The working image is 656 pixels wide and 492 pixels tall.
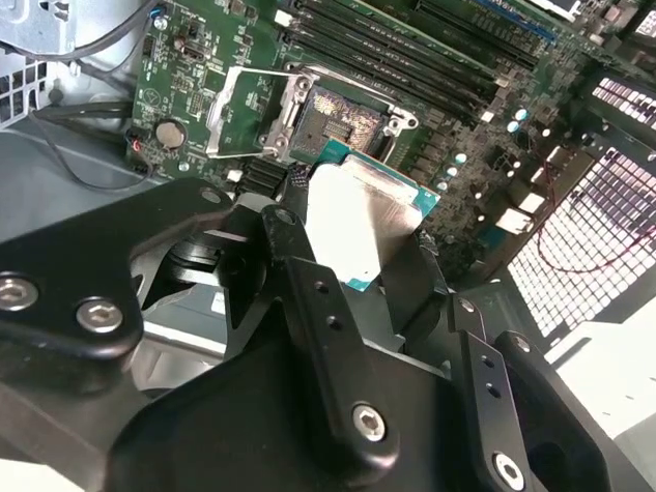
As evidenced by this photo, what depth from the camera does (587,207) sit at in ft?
0.889

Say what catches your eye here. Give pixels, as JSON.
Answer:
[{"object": "cpu cover", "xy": [218, 112]}]

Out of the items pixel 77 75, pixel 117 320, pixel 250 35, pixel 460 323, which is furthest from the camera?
pixel 77 75

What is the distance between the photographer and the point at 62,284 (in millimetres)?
62

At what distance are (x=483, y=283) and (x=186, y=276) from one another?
285mm

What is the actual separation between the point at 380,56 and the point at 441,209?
0.433ft

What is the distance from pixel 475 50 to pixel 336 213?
199 mm

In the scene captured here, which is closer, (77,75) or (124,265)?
(124,265)

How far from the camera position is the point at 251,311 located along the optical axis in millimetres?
101

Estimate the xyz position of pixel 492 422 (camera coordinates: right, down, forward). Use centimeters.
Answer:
(2.9, 3.1, 7.3)

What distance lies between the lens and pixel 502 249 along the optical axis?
33.6 centimetres

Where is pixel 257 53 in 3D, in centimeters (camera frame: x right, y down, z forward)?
(-4.7, -12.9, 27.3)

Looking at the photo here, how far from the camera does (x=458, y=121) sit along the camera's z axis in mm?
295

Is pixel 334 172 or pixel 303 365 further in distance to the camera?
pixel 334 172

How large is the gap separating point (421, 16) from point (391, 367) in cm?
24.6

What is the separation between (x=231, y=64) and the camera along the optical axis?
10.91 inches

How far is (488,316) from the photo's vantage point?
29.8cm

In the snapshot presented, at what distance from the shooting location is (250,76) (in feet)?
0.922
